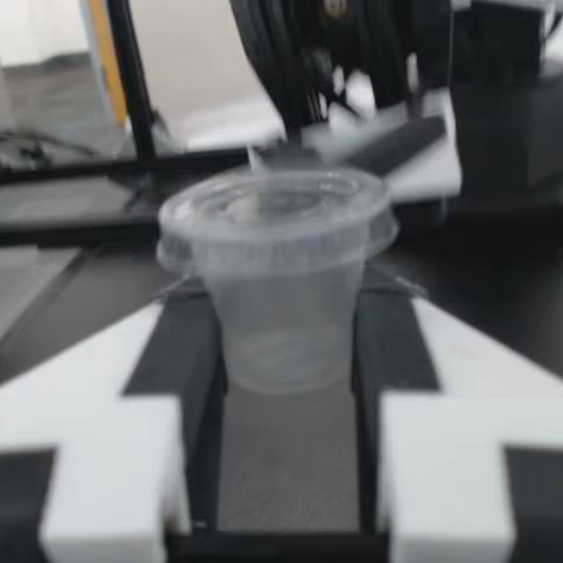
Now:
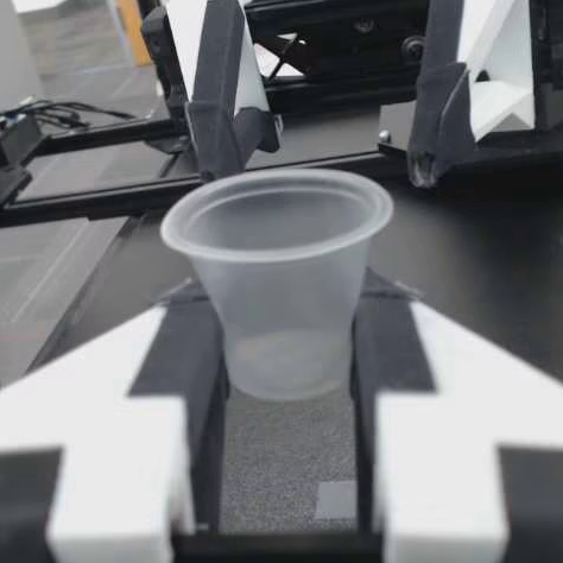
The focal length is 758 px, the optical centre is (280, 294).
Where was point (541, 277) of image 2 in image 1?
[519, 334]
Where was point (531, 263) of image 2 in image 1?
[509, 319]
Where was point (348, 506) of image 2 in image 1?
hidden
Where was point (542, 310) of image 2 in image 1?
hidden
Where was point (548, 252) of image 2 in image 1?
[527, 310]
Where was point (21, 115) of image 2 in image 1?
out of view
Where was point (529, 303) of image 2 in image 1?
hidden
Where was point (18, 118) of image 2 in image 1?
out of view
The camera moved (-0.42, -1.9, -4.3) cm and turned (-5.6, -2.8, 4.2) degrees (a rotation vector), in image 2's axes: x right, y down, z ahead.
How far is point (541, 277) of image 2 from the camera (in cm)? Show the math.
In image 1: (519, 334)
Lens distortion: small
With the camera's turn undone = (519, 334) rotated by (5.6, 2.8, -4.2) degrees = (560, 241)
Shift in y = 241 − 277 = -36 px
Pixels from centre = 241 − 294 = -53 px
Depth = (focal length × move down − pixels from centre × move ahead) ÷ shift = (758 × (-1.9) − (-53) × (-4.3)) ÷ (-36) = (-1440.2 − 227.9) ÷ (-36) = -1668.1 ÷ (-36) = 46.3 cm
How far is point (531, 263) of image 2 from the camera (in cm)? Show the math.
In image 1: (509, 319)
Lens distortion: small
With the camera's turn undone = (509, 319) rotated by (5.6, 2.8, -4.2) degrees = (549, 226)
Shift in y = 226 − 263 = -37 px
Pixels from centre = 226 − 294 = -68 px
Depth = (focal length × move down − pixels from centre × move ahead) ÷ shift = (758 × (-1.9) − (-68) × (-4.3)) ÷ (-37) = (-1440.2 − 292.4) ÷ (-37) = -1732.6 ÷ (-37) = 46.8 cm
